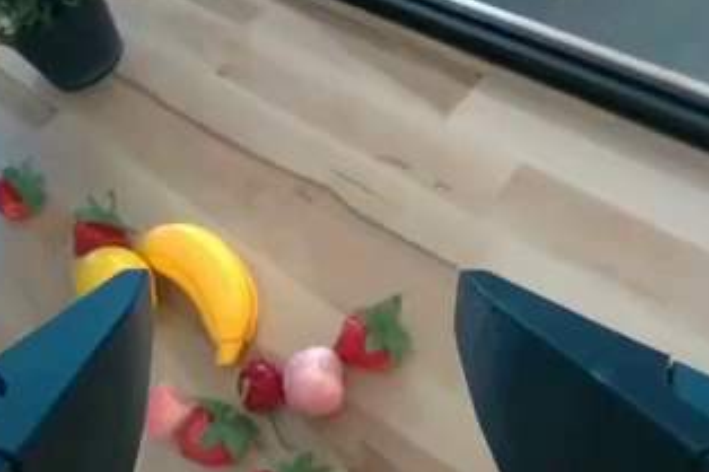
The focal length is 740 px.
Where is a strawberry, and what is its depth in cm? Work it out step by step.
Pixel: (375, 339)
Edge pixels: (338, 353), (403, 326)
Size in pixels = sqrt((403 - 338)**2 + (353 - 326)**2) = 70 px
Physical size ~ 3.5 cm
Depth = focal length * physical size / size in pixels = 740 * 3.5 / 70 = 37.0 cm
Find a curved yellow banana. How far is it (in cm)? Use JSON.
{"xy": [190, 256], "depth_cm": 41.2}
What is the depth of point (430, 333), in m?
0.379
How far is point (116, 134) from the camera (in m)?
0.523
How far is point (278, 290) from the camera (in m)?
0.417
